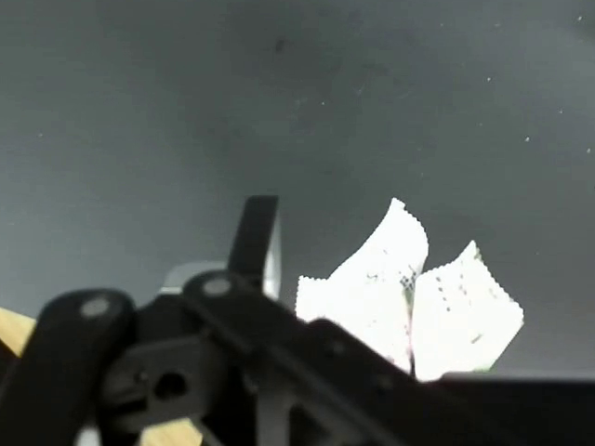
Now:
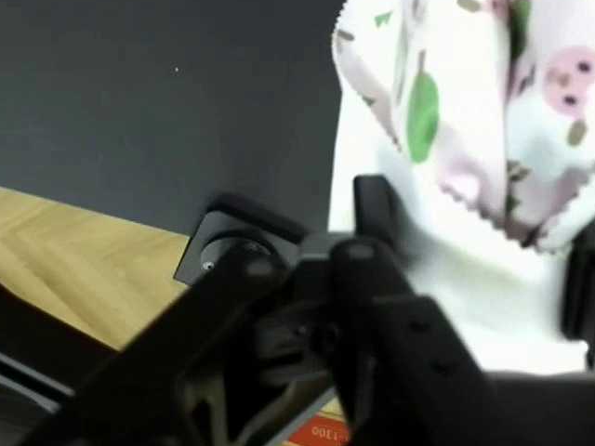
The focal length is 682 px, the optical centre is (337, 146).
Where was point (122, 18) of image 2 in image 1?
[175, 227]
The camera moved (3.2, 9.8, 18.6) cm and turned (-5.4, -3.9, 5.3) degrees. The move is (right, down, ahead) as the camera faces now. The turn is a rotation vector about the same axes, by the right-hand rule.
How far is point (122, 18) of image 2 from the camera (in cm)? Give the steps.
Same point in image 1: (175, 227)
Lens distortion: small
With the camera's turn undone = (175, 227) rotated by (5.4, 3.9, -5.3) degrees = (229, 174)
Shift in y = 174 − 18 = 156 px
Pixels from centre = 174 − 146 = 28 px
Depth = (focal length × move down − pixels from centre × move ahead) / shift = (682 × 9.8 − 28 × 18.6) / 156 = (6683.6 − 520.8) / 156 = 6162.8 / 156 = 39.5 cm
